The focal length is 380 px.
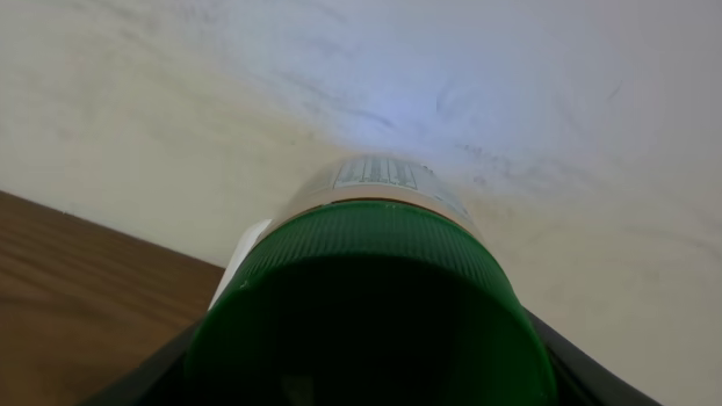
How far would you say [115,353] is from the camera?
0.196 meters

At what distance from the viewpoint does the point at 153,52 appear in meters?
0.208

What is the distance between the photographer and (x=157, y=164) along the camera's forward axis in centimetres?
23.9

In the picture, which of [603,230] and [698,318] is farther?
[698,318]

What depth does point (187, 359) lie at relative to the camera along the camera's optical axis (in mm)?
66

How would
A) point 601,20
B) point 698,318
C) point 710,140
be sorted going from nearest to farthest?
point 601,20 < point 710,140 < point 698,318

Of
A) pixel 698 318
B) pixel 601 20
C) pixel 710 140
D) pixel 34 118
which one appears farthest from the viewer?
pixel 698 318

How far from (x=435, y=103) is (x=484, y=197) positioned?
67 millimetres

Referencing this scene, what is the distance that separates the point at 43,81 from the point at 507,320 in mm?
279

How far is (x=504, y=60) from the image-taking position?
0.646 ft

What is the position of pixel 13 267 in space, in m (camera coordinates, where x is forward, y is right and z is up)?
(0.215, -0.202, -0.037)

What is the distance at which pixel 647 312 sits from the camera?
26.8 cm

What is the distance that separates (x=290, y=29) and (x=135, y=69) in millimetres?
94

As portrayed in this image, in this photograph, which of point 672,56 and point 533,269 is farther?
point 533,269

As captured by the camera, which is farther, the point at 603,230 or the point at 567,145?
the point at 603,230

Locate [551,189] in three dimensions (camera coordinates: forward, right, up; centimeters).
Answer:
(22.9, 11.6, 0.8)

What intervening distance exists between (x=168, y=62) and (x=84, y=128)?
76 mm

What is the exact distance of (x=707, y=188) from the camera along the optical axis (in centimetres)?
22.2

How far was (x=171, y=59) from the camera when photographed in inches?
8.23

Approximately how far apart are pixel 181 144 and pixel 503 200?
0.663 feet

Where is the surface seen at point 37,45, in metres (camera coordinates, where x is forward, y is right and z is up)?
(0.210, -0.183, 0.089)

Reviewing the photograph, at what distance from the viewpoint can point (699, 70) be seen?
19.2cm

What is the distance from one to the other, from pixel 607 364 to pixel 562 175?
0.580ft
